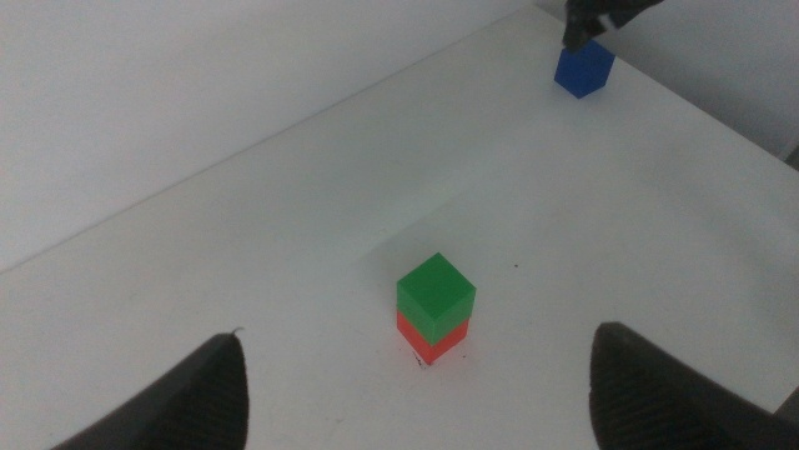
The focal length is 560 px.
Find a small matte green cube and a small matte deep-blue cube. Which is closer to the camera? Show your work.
Small matte green cube: pixel (437, 293), depth ≈ 48.5 cm
Small matte deep-blue cube: pixel (583, 66), depth ≈ 74.5 cm
Compare the depths: 48.5 < 74.5
Closer to the camera: small matte green cube
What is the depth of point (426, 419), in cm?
52.4
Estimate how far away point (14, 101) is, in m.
0.519
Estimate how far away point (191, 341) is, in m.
0.579
